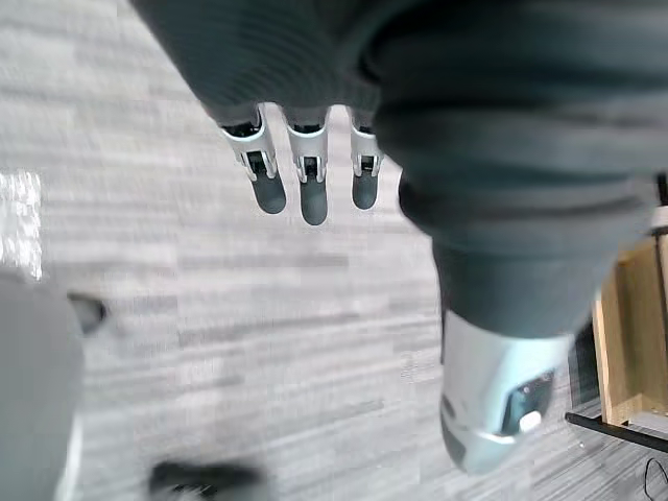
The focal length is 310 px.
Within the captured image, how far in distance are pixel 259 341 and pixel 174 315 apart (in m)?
0.144

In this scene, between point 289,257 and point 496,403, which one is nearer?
point 496,403

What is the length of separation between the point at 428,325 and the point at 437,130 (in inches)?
29.13

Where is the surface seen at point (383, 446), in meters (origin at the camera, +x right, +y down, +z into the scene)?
(0.085, 0.396, 0.669)

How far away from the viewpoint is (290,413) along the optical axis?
580 mm

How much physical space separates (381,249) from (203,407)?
44.8 cm

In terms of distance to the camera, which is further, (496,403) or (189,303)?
(189,303)

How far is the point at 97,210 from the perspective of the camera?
45.9cm

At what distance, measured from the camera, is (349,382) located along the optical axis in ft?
2.105

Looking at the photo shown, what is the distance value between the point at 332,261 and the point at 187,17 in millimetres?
585

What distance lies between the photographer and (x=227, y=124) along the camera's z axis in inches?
4.15

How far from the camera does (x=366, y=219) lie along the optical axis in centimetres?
68.9

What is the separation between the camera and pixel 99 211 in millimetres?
460

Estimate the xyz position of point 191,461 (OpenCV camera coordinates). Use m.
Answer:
(-0.237, 0.318, 0.495)

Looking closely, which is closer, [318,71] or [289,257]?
[318,71]

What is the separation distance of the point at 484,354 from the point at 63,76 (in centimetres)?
67.2

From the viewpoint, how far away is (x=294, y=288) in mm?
599

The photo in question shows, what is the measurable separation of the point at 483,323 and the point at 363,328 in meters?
0.611

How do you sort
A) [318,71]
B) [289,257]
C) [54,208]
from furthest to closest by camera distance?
[289,257] > [54,208] > [318,71]

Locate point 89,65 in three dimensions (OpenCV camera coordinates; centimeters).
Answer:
(-39.5, -30.0, 49.0)

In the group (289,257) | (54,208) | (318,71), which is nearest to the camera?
(318,71)

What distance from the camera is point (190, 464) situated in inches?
19.44

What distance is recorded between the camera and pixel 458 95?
51 mm
